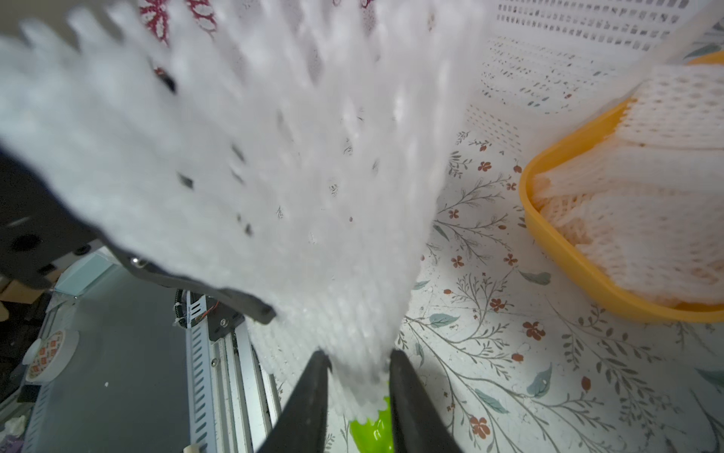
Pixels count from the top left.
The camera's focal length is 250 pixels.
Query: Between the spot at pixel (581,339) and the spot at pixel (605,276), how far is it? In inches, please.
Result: about 2.9 inches
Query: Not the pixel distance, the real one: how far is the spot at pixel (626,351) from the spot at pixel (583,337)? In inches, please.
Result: about 1.1 inches
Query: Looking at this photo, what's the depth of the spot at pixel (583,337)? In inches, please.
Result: about 9.0 inches
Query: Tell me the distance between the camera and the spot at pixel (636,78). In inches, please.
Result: about 8.4 inches
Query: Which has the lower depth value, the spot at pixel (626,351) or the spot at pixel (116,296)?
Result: the spot at pixel (626,351)
